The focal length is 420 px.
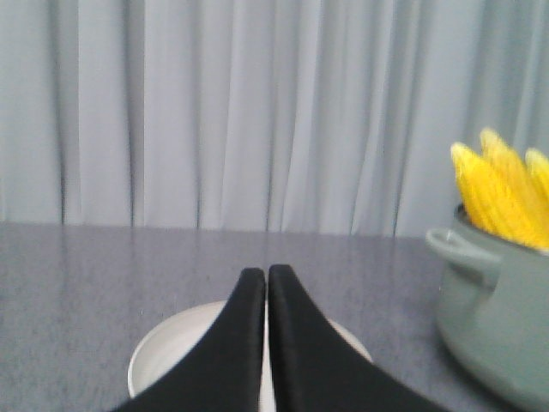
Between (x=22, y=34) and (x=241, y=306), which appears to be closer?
(x=241, y=306)

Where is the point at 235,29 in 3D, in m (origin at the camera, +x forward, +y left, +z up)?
(0.707, 0.051, 0.261)

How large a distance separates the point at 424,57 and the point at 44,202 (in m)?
0.725

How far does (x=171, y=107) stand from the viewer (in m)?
0.744

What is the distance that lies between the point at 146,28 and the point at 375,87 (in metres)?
0.400

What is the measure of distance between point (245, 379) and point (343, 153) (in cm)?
73.6

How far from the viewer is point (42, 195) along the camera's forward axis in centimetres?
77.0

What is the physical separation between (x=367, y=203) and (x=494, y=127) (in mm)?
271

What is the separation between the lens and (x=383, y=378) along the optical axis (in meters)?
0.067

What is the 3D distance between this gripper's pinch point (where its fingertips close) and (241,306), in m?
0.030

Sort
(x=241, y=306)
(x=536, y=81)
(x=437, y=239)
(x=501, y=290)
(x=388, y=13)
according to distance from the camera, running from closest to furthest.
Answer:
(x=241, y=306), (x=501, y=290), (x=437, y=239), (x=388, y=13), (x=536, y=81)

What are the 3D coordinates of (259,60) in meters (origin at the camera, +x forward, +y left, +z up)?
(0.737, 0.011, 0.219)

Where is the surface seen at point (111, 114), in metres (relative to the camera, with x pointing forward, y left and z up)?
(0.741, 0.269, 0.126)

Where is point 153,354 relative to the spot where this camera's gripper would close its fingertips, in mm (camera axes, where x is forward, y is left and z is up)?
(238, 95, -110)

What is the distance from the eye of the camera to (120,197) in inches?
30.54

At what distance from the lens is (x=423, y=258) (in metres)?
0.691

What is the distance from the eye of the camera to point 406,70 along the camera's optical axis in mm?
758

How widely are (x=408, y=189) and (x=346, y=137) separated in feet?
0.498

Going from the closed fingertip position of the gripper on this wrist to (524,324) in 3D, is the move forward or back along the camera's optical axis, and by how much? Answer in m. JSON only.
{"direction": "forward", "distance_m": 0.196}

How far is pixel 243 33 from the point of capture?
2.339 ft

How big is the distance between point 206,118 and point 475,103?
1.601 feet

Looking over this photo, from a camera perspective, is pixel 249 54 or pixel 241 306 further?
pixel 249 54

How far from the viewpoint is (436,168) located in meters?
0.779

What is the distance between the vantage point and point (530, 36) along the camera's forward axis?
0.738m

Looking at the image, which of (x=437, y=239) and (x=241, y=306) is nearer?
(x=241, y=306)

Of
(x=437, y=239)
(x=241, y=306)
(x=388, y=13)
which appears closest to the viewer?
(x=241, y=306)

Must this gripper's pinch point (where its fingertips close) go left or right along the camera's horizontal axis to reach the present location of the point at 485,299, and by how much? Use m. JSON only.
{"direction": "right", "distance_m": 0.175}
